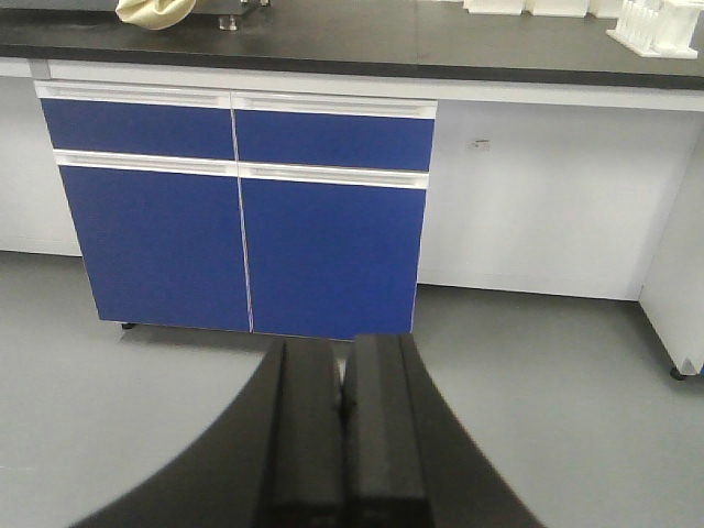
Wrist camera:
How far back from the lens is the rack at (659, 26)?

99.2 cm

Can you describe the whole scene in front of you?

I see a long bench with a dark top, and below it a cabinet with blue fronts and white trim beside an open space with a white back panel. A yellowish cloth-like item and several white items sit along the top edge of the view. The floor is plain grey, and my dark gripper fingers reach in from the bottom.

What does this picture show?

It shows a dark-topped workbench with a cabinet underneath, seen from above a grey floor with dark gripper fingers in the foreground.

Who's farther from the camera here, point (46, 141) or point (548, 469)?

Point (46, 141)

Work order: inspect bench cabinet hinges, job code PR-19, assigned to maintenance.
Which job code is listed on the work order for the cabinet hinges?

The job code listed is PR-19.

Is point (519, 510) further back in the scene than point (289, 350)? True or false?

False

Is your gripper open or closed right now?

My gripper looks closed or very nearly so, with only a thin gap between its two dark fingers.

